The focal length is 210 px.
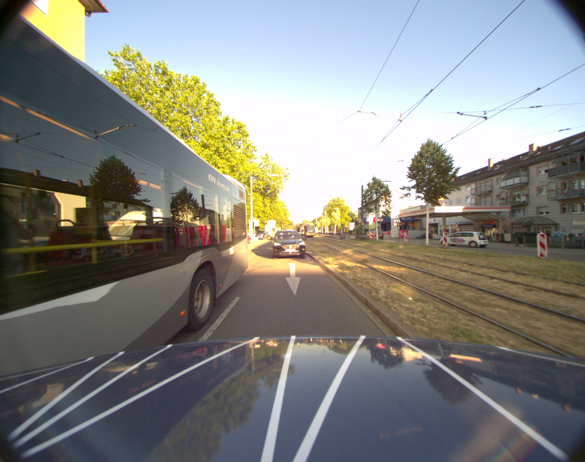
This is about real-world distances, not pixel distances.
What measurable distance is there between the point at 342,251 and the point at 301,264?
21.7 feet

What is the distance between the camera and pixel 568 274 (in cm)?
703

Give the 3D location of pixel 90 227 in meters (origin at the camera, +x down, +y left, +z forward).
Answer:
(-0.11, 3.97, 4.01)

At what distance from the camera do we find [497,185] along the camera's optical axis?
119 ft

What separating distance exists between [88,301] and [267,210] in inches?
2597

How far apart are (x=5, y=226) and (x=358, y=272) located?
836 centimetres

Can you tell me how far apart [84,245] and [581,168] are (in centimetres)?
4423

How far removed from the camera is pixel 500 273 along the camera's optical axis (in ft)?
25.8

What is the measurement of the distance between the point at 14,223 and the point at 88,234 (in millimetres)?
1718

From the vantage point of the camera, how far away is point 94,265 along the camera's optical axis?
1644 millimetres

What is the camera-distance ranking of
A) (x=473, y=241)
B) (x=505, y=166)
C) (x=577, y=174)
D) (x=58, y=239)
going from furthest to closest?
(x=505, y=166) → (x=577, y=174) → (x=473, y=241) → (x=58, y=239)

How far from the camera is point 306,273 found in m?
8.33

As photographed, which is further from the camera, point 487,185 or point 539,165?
point 487,185

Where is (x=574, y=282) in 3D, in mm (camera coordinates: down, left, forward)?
(1514, -8672, 6331)

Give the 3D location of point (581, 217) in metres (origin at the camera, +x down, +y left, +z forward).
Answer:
(-1.91, -35.45, 25.32)

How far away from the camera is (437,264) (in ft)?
33.2

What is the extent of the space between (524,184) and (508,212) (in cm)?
497

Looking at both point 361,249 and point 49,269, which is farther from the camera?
point 361,249

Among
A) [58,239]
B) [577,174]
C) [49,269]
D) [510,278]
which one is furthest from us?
[577,174]

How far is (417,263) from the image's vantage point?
33.5ft

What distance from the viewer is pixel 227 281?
4627 mm

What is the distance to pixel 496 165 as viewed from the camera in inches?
1601

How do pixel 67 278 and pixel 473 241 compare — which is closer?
pixel 67 278
